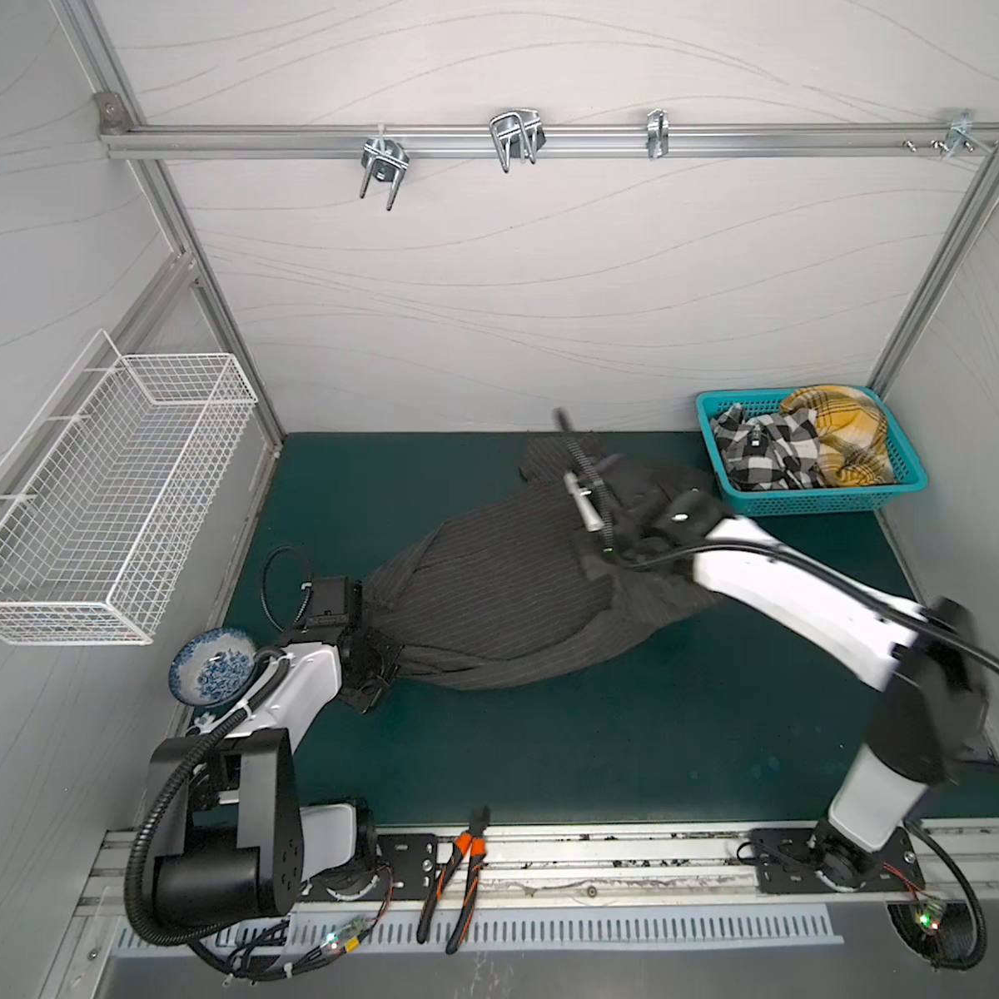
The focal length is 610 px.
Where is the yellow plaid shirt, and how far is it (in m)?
(857, 451), 1.088 m
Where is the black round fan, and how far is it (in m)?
(942, 934), 0.736 m
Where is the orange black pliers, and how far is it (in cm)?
(472, 847), 75.9 cm
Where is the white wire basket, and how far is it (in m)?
(101, 504), 0.718 m
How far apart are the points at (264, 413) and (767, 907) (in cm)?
114.8
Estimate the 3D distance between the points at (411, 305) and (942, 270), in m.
0.880
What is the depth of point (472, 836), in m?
0.762
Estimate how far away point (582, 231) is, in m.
0.946
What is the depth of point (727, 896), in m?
0.737
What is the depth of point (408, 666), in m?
0.903
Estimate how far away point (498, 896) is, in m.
0.739
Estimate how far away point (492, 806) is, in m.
0.798
